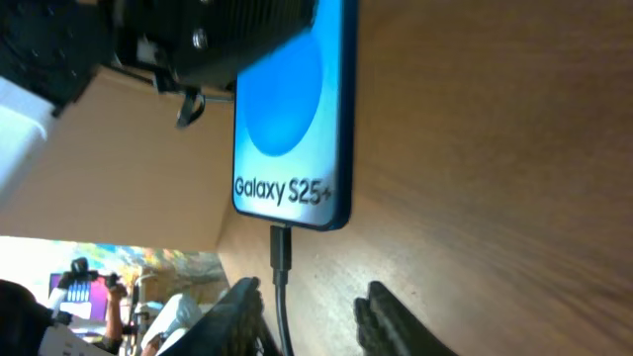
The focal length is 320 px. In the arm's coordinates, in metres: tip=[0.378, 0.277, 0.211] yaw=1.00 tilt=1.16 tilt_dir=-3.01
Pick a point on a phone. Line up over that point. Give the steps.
Phone: pixel (293, 146)
Where the gripper would land: (594, 295)
Gap right in the picture ≈ -0.014 m
Gap up in the picture ≈ 0.054 m
Picture right, in the arm's axes = (cos(yaw), sin(yaw)) = (cos(1.00), sin(1.00)) = (0.540, 0.841)
Picture up, in the arm's axes = (-sin(yaw), cos(yaw)) = (-0.841, 0.540)
Move = gap right × picture right + gap up × picture up = -0.014 × (0.540, 0.841) + 0.054 × (-0.841, 0.540) = (-0.053, 0.017) m
New position = tip + move = (0.378, 0.277) + (-0.053, 0.017) = (0.325, 0.294) m
Length of the move = √((-0.053)² + 0.017²) = 0.056 m
Lined up before the move (within 0.02 m)? 0.056 ≥ 0.02, so no
